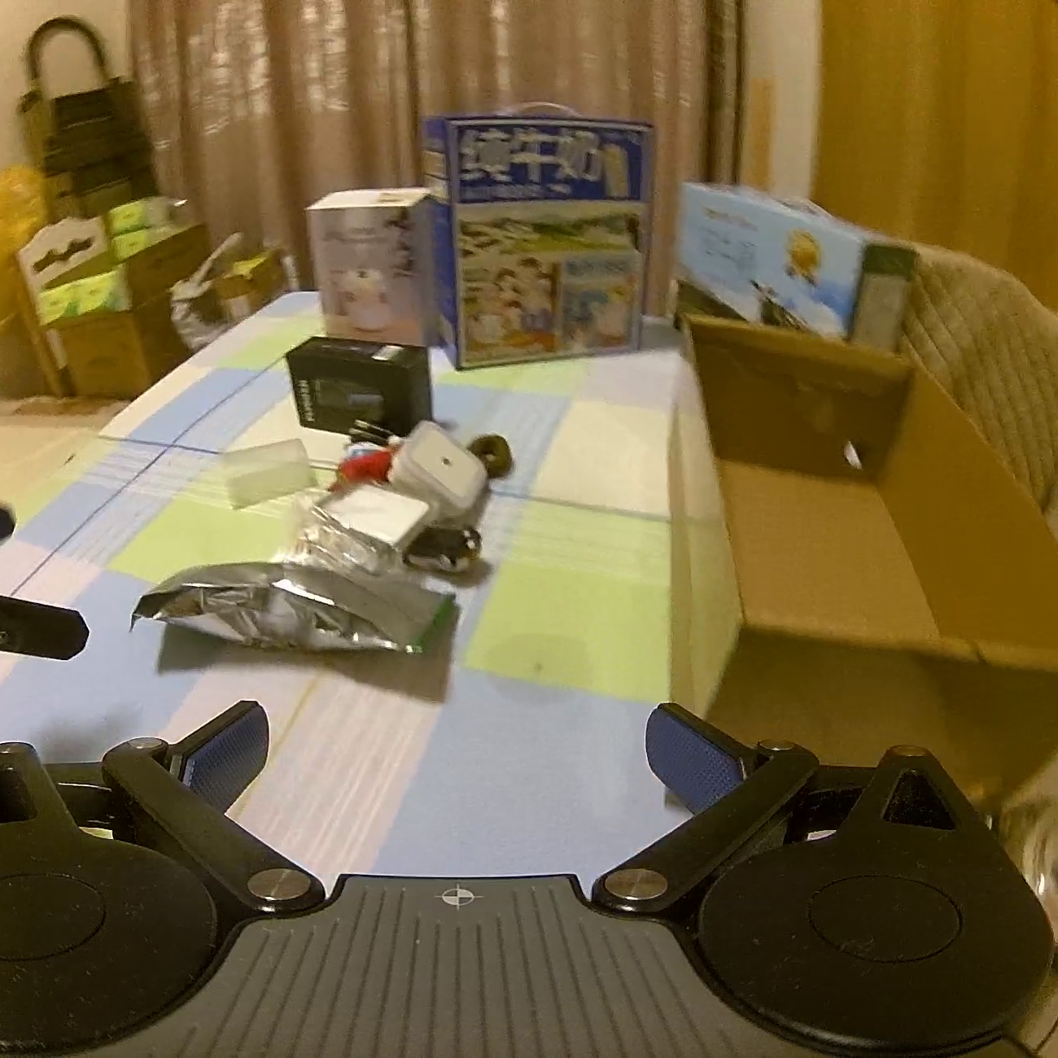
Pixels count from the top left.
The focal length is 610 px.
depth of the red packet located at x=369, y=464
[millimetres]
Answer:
Approx. 442mm.
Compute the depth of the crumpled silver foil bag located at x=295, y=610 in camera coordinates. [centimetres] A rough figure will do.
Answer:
Approx. 33cm.
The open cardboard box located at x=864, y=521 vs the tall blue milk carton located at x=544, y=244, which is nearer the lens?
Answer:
The open cardboard box.
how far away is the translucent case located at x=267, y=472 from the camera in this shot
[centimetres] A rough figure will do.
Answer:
Approx. 48cm.
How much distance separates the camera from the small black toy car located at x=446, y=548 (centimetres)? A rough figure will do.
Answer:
Approx. 39cm.
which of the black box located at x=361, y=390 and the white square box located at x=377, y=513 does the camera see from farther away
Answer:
The black box.
